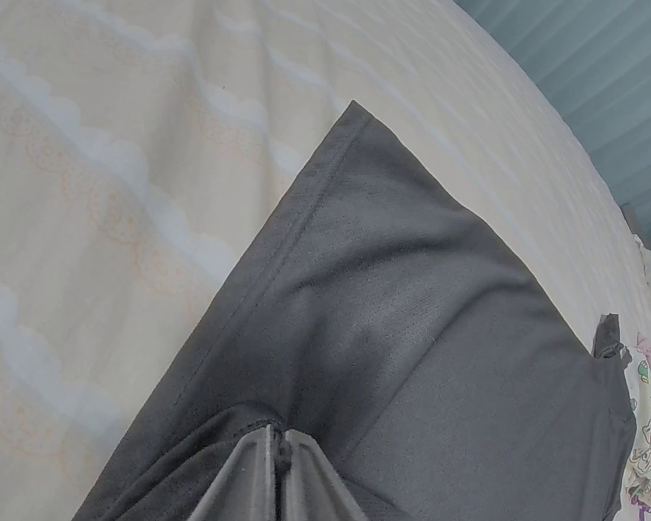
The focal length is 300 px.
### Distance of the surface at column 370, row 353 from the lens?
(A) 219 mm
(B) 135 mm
B

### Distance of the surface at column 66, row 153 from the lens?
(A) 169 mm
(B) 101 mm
B

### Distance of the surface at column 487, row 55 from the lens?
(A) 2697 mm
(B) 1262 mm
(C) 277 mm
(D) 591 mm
D

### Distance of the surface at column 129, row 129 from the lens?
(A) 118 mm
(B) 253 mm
A

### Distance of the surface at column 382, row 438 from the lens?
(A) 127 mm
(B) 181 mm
A

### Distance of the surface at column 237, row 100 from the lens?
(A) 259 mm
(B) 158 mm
B

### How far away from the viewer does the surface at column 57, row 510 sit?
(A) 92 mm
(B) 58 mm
B

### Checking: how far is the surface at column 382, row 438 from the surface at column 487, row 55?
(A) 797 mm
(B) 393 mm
A

